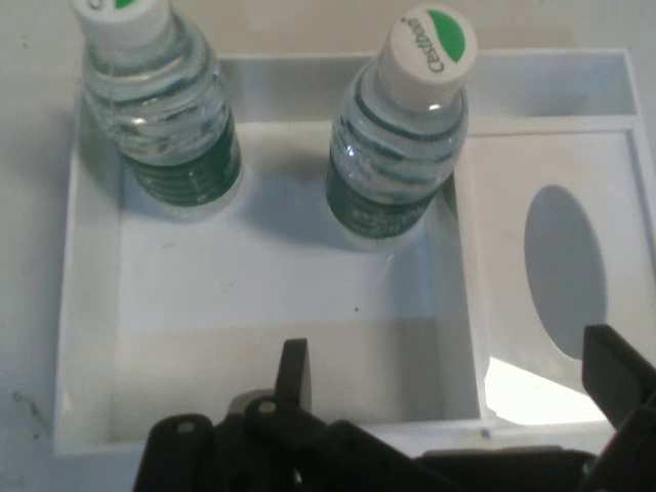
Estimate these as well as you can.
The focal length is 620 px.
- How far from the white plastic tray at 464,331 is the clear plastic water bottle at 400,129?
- 4.7 inches
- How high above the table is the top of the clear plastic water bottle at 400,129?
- 7.3 inches
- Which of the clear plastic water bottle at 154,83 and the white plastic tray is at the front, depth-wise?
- the clear plastic water bottle
